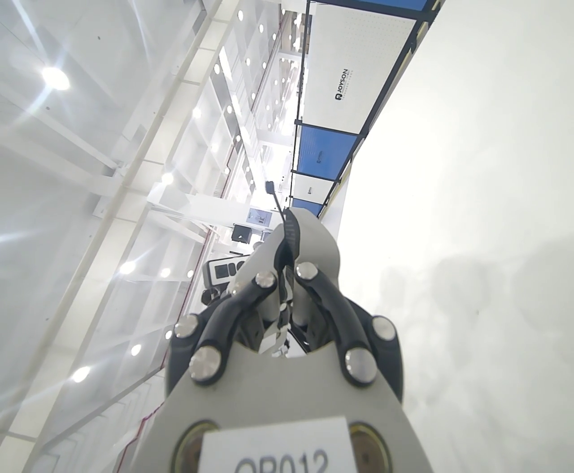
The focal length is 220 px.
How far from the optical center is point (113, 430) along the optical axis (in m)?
5.107

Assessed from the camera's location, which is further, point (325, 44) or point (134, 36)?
point (134, 36)

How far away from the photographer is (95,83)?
3982 mm

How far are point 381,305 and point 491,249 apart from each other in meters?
0.165

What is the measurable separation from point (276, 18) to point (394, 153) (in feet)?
33.022

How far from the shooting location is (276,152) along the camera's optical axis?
23.890 feet

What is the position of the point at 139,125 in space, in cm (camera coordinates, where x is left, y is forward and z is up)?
(382.2, 508.4, 256.8)

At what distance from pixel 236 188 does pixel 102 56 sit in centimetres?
431.1

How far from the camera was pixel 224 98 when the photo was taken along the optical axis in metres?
6.935

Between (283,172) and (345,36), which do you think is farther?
(283,172)

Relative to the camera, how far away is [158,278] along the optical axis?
20.351ft

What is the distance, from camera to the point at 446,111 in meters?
0.232

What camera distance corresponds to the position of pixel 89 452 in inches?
178.56

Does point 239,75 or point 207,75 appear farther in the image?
point 239,75

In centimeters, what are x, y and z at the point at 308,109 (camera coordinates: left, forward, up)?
(-24.6, 256.0, 148.8)

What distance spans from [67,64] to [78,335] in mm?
5218

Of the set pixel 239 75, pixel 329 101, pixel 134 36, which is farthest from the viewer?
pixel 239 75

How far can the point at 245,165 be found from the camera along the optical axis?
292.58 inches

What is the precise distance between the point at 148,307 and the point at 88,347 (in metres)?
1.643

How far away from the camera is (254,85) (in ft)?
24.139

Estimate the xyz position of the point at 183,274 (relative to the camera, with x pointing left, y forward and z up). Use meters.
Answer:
(3.775, 7.130, -1.724)

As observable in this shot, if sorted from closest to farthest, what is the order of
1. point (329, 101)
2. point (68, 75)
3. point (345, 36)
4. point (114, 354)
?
point (345, 36) → point (329, 101) → point (68, 75) → point (114, 354)

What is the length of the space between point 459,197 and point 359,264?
234 mm
